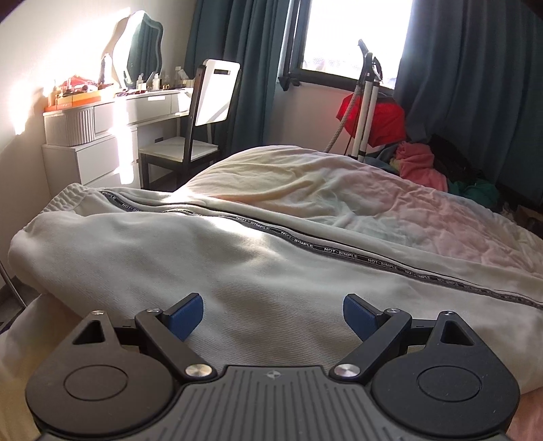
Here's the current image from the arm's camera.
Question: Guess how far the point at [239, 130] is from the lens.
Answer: 172 centimeters.

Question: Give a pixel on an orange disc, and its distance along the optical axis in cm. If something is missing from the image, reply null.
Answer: null

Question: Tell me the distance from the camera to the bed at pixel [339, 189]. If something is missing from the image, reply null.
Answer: 52 centimeters.

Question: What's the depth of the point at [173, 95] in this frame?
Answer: 115 centimeters.

